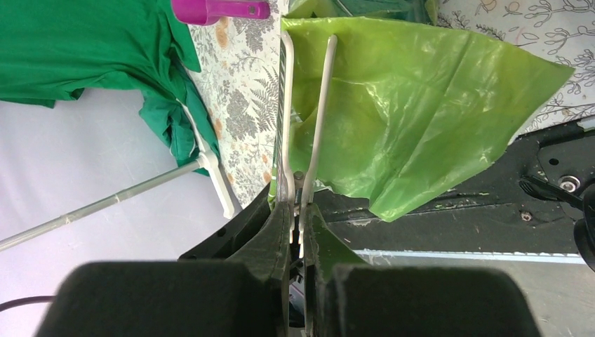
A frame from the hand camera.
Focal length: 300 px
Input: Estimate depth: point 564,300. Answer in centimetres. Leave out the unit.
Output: 29.6
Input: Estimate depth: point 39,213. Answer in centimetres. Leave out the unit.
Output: 71.2
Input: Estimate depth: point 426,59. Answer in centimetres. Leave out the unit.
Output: 12.0
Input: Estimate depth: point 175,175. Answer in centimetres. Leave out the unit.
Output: 78.2
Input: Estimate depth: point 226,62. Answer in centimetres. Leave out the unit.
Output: 58.9
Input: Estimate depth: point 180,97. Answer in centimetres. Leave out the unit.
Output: 74.8
